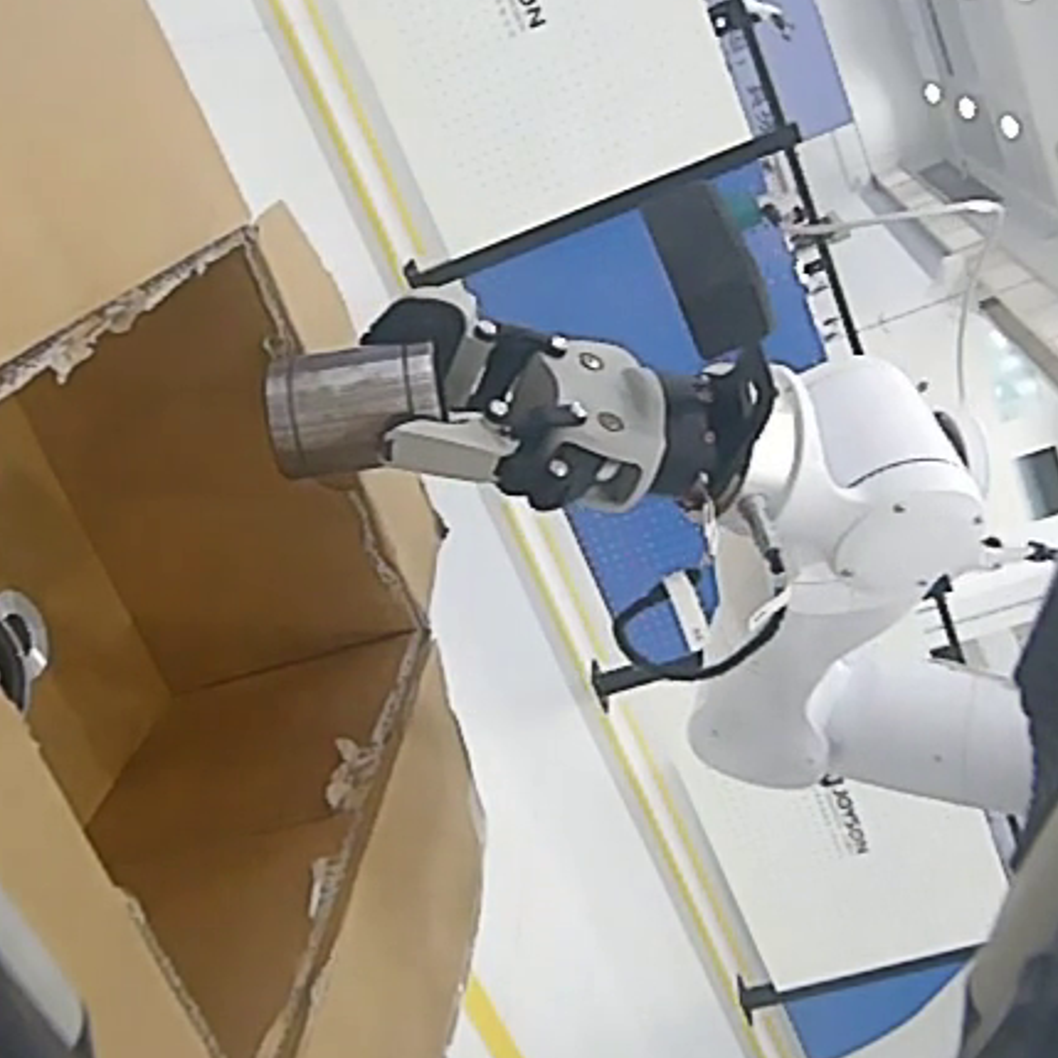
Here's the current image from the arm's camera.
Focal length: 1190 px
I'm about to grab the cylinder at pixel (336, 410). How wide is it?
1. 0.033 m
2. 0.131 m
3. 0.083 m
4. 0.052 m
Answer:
4.
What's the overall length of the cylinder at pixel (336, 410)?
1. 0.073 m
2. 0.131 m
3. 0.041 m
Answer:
1.
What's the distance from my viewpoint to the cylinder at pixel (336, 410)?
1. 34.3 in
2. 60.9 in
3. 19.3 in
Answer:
3.
